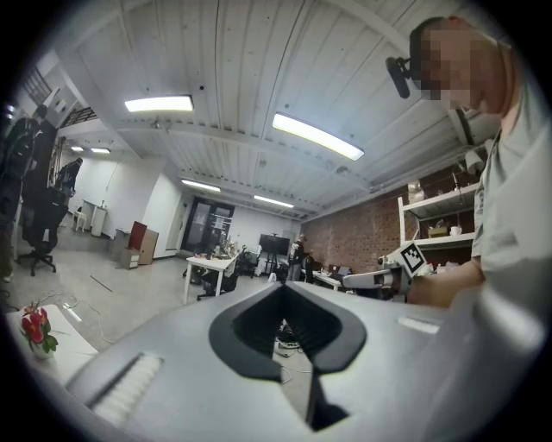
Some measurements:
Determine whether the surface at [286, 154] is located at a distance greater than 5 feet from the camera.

yes

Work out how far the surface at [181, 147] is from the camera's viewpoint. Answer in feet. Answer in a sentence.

That's 7.7 feet.

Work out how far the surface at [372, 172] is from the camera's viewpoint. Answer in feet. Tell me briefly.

7.2 feet, roughly.

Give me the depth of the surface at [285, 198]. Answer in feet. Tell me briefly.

Maybe 13.8 feet.

